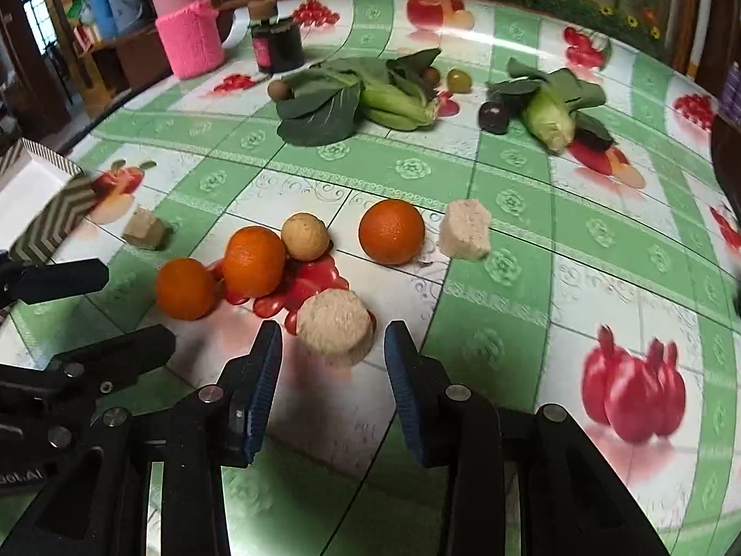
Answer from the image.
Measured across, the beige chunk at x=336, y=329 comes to 2.9 cm.
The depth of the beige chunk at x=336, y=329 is 12.4 cm.
